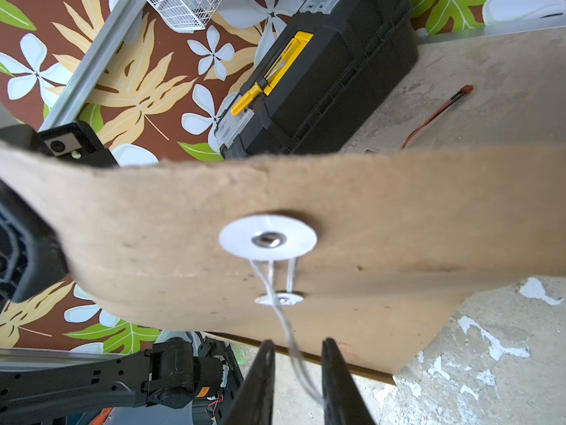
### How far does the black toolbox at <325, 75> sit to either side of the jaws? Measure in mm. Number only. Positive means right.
47

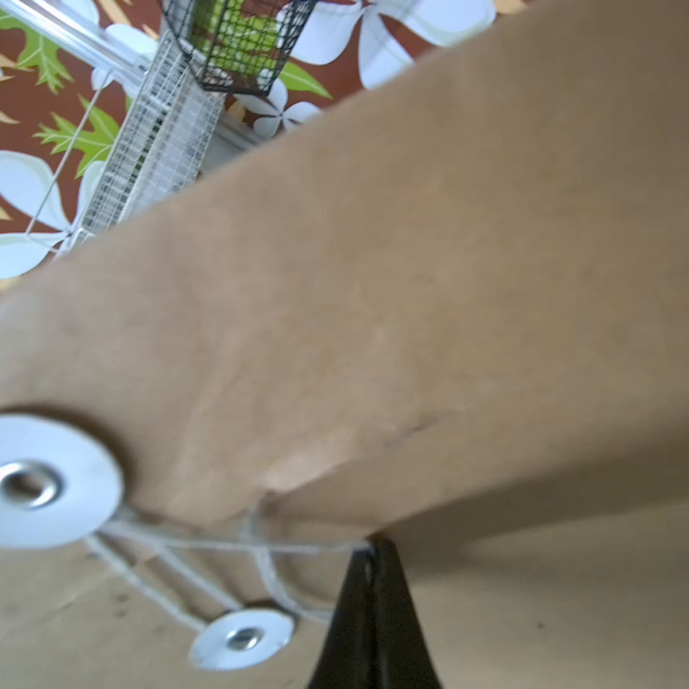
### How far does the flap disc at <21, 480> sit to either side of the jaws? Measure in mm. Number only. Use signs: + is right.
-60

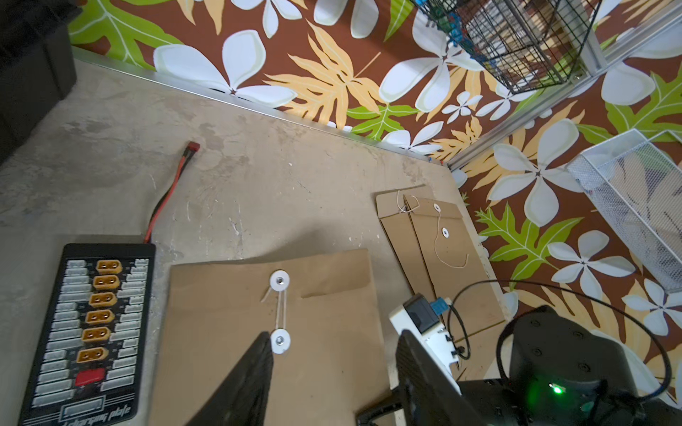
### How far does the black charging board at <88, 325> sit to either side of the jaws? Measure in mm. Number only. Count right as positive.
-215

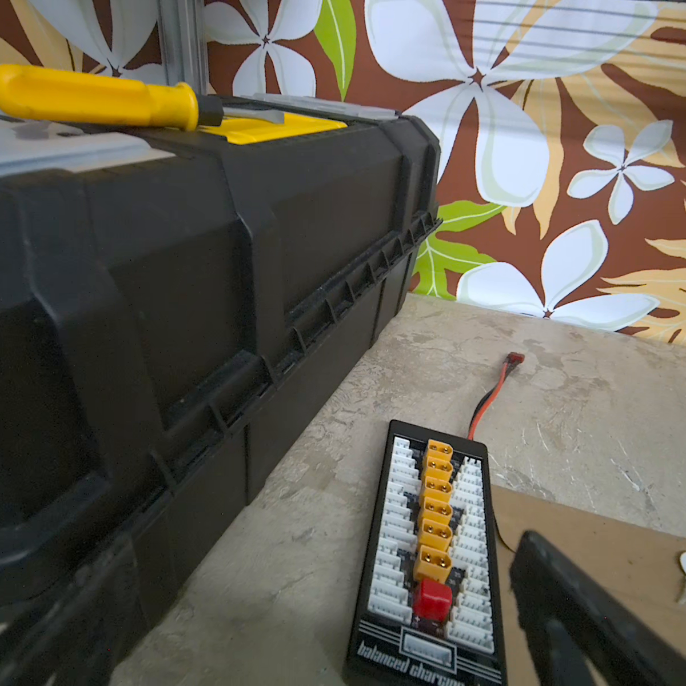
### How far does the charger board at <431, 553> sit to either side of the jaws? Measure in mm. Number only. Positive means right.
51

